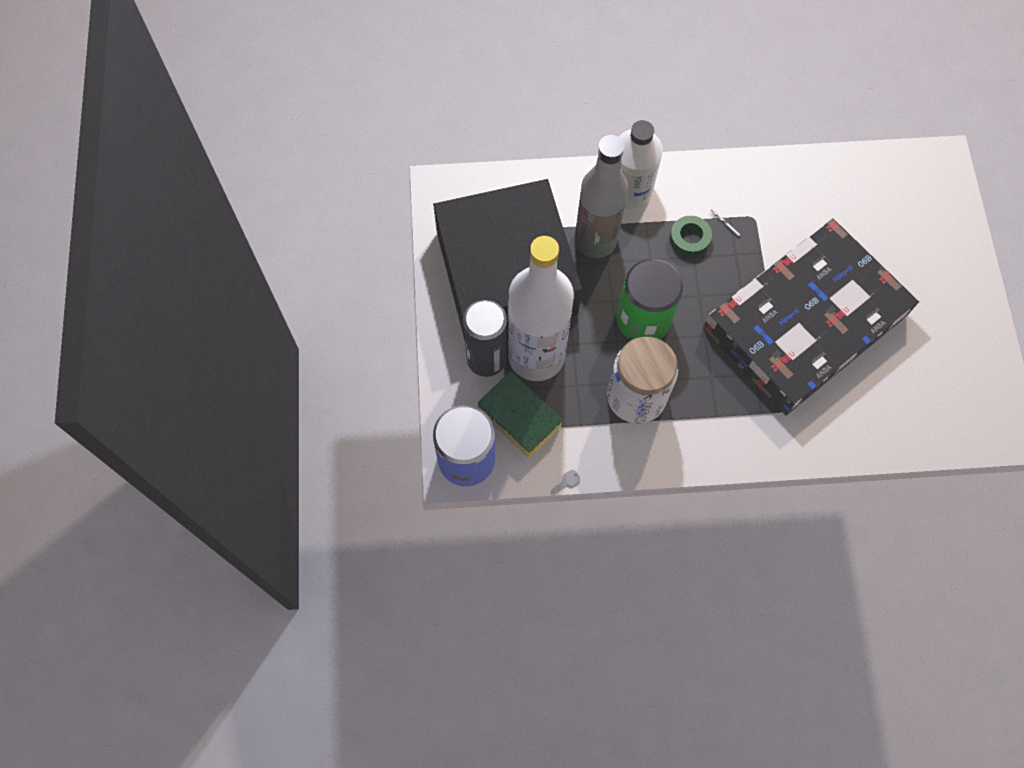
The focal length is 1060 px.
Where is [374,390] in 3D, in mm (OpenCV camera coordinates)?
(-274, 13, 2116)

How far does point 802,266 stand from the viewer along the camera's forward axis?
1.41m

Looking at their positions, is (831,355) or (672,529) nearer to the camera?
(831,355)

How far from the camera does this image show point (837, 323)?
4.544 ft

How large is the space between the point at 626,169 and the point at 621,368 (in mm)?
296

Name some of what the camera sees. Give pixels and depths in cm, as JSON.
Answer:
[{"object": "bottle", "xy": [640, 162], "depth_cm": 139.7}]

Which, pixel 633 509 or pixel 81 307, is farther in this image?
pixel 633 509

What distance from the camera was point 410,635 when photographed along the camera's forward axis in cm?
194.8

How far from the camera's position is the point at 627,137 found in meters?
1.40

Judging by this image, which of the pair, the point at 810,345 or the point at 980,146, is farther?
the point at 980,146

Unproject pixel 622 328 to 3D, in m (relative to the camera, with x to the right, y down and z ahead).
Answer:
(0.147, -0.074, 1.414)

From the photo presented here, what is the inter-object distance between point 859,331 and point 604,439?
36.1cm

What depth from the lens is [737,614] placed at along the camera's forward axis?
196.6cm

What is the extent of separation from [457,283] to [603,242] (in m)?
0.21

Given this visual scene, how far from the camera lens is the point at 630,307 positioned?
1344 millimetres

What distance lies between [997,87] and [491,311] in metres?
1.66

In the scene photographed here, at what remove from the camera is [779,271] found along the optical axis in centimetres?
141.1

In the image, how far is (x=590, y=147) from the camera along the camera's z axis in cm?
231.8
